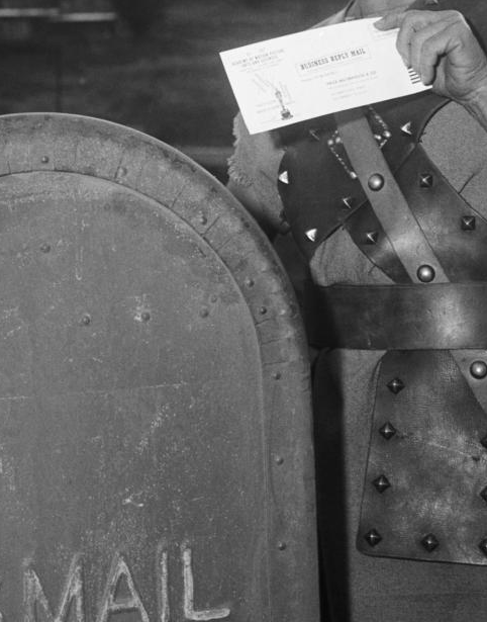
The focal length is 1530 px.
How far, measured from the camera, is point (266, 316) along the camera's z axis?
5.26ft

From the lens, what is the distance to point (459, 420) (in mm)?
1761

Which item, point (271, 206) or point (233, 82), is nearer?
point (233, 82)

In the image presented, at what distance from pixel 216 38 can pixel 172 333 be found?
550cm

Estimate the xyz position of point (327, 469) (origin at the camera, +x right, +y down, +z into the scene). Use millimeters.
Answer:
(102, 191, 1860)

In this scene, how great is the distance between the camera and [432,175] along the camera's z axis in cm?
178

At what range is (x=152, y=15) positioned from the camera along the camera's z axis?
6.88 metres

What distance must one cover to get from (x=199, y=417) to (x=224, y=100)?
5276 mm

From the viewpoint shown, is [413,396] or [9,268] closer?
[9,268]

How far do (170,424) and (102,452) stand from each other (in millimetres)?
77

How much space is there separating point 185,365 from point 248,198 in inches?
20.9

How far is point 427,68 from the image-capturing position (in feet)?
5.36

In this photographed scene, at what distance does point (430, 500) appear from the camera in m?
1.77

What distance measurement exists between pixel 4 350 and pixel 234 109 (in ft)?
15.9

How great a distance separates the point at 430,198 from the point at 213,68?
17.1 ft

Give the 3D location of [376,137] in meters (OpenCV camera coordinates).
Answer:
(0.16, -0.21, 1.83)

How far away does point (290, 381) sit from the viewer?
5.31 ft

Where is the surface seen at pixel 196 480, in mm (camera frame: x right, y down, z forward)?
(-49, 174, 1585)

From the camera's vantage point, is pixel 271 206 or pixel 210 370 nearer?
pixel 210 370

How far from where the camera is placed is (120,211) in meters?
1.54

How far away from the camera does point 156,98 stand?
675cm
